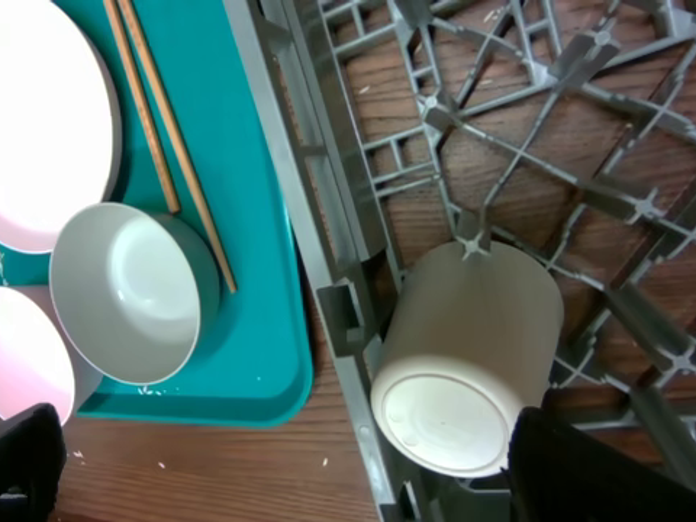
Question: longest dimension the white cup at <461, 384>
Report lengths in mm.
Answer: About 101 millimetres

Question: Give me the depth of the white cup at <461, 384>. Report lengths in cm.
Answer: About 15.8 centimetres

